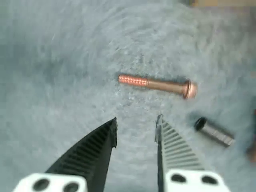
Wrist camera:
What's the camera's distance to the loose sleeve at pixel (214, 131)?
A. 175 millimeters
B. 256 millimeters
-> A
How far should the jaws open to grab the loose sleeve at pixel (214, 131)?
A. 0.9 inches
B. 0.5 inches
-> B
